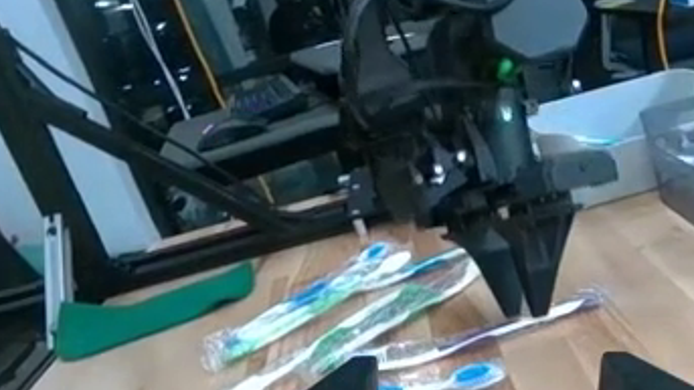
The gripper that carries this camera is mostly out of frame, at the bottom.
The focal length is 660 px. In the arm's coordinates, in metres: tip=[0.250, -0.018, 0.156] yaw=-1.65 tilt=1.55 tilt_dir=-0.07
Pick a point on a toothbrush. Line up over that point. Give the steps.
Toothbrush: pixel (409, 354)
Going straight down, the gripper lands: below the image
Gap right in the image ≈ -0.076 m
Gap up in the image ≈ 0.318 m
Image right, in the arm's axes = (cos(yaw), sin(yaw)) = (cos(-1.65), sin(-1.65)) = (-0.079, -0.997)
Image up, in the arm's axes = (-sin(yaw), cos(yaw)) = (0.997, -0.079)
Move = gap right · image right + gap up · image up = -0.076 · (-0.079, -0.997) + 0.318 · (0.997, -0.079) = (0.323, 0.051) m
New position = tip + move = (0.250, -0.018) + (0.323, 0.051) = (0.573, 0.033) m
Distance to move = √(0.323² + 0.051²) = 0.327 m
Lined up before the move (within 0.02 m)? 0.327 ≥ 0.02, so no
